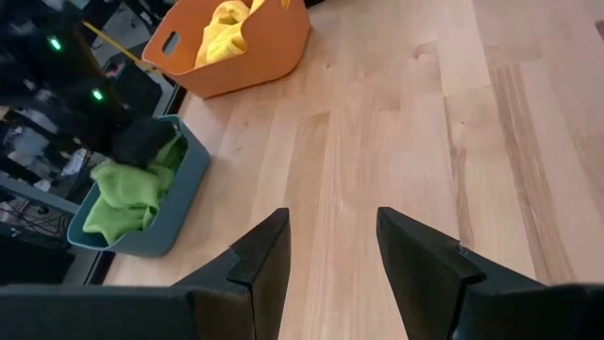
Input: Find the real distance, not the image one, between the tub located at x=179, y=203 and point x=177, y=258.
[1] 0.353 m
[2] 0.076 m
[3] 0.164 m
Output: 2
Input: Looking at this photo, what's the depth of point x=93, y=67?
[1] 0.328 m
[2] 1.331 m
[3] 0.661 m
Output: 1
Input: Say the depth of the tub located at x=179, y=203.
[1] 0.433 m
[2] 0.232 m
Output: 1
